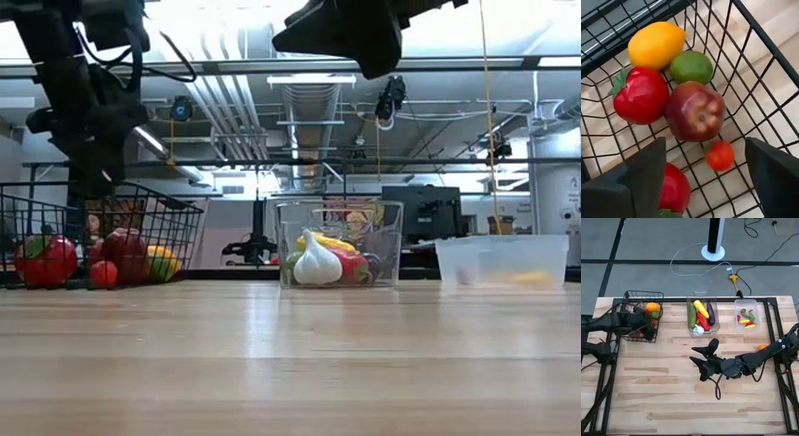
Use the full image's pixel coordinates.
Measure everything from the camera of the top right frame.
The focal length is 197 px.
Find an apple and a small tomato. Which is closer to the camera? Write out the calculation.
Apple: at (695, 111), depth ≈ 18.3 cm
Small tomato: at (720, 156), depth ≈ 21.5 cm
Comparison: 18.3 < 21.5
Answer: apple
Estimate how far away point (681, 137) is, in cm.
19.6
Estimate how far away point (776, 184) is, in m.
0.07
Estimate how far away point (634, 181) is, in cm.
6.3
